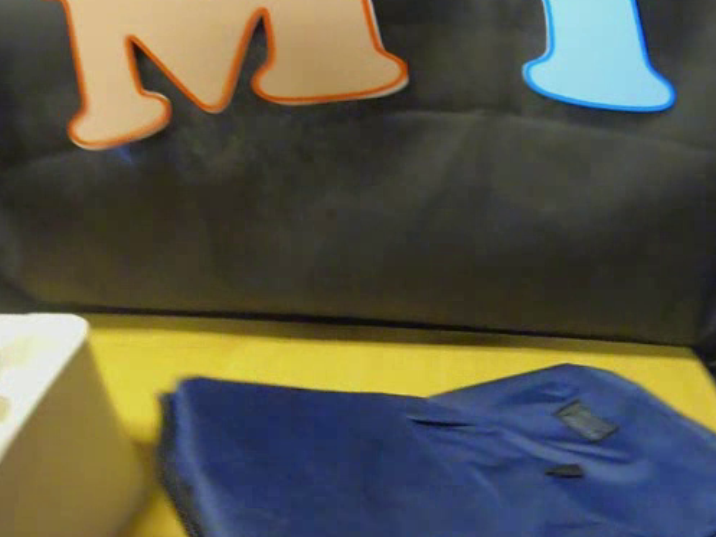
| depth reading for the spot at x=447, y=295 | 55.5 cm |
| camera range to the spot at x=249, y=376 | 51.6 cm |
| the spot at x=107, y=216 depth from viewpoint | 54.2 cm |
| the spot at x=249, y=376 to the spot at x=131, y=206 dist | 28.8 cm |
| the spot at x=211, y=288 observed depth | 59.4 cm |
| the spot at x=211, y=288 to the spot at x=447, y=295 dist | 30.5 cm |
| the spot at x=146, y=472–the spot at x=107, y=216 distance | 37.3 cm |
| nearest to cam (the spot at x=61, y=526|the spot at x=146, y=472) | the spot at x=61, y=526 |
